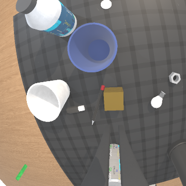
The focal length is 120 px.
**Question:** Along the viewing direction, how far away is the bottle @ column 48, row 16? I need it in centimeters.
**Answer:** 15.8 cm from the camera.

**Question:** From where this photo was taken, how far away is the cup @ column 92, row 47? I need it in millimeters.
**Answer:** Somewhere near 270 mm.

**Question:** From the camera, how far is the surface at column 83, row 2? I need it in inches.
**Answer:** 9.6 in or so.

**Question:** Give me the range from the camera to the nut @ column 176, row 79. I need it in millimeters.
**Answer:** Depth: 255 mm.

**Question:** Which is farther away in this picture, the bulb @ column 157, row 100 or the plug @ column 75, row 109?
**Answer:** My answer is the plug.

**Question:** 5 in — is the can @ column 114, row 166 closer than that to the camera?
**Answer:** No.

